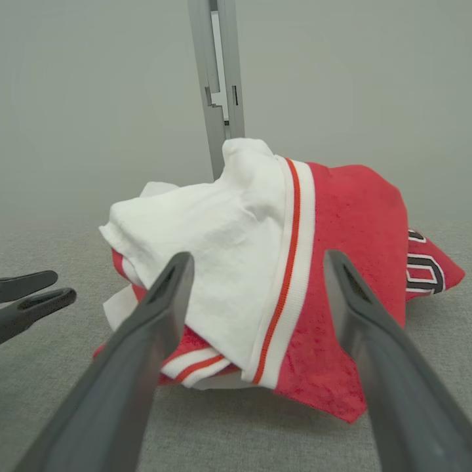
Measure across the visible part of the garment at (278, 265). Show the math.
Actual size ≈ 12.4 cm
Edge pixels: (252, 386), (301, 162)
Size in pixels = √((301 − 252)² + (386 − 162)²) = 229 px
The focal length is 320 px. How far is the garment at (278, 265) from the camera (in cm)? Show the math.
Distance = focal length × actual size ÷ size in pixels = 320 × 12.4 ÷ 229 = 17.3 cm
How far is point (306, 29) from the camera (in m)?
0.539
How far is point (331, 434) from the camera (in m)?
0.174
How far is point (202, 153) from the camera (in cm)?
68.0
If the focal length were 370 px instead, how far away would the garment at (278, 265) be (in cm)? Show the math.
Distance = focal length × actual size ÷ size in pixels = 370 × 12.4 ÷ 229 = 20.0 cm
